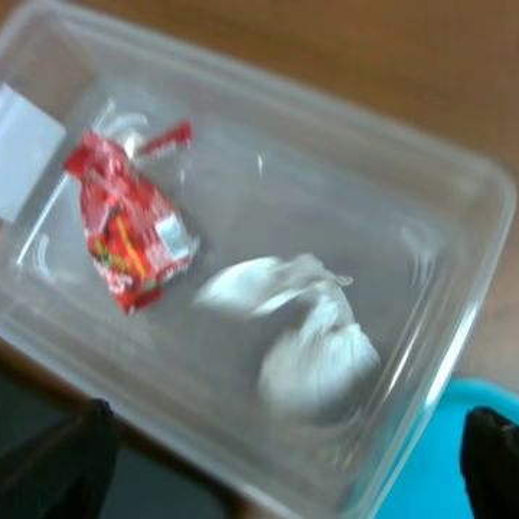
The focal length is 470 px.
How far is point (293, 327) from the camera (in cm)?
32.1
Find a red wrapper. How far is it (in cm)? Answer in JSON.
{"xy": [140, 240], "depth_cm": 32.5}
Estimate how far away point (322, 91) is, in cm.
36.1
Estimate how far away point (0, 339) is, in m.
0.359
